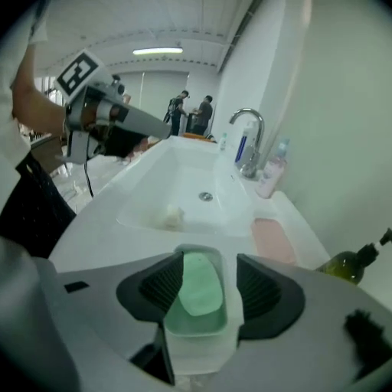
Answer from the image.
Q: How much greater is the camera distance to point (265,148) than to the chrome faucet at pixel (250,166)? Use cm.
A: 19.1cm
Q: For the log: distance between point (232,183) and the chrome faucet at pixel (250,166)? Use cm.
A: 10.2cm
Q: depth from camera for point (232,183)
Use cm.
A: 46.2cm
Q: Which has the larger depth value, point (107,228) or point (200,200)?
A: point (200,200)
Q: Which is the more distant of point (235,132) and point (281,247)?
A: point (235,132)
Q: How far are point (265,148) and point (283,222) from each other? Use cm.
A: 54.9cm
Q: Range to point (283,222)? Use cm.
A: 25.8cm
